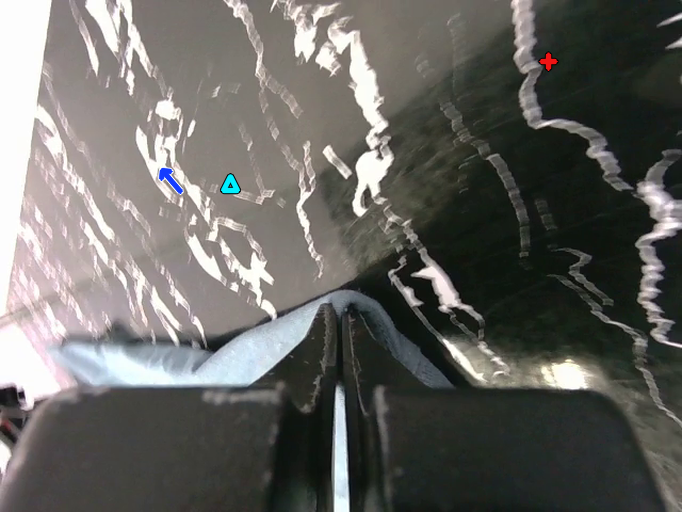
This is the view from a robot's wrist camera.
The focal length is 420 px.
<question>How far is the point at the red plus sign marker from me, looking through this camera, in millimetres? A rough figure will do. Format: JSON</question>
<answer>{"result_mm": 81}</answer>
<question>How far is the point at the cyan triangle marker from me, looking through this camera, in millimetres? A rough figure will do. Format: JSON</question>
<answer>{"result_mm": 164}</answer>
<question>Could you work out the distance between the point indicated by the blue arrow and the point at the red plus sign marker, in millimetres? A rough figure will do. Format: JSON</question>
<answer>{"result_mm": 167}</answer>
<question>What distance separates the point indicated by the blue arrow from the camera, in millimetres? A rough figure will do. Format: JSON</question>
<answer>{"result_mm": 193}</answer>
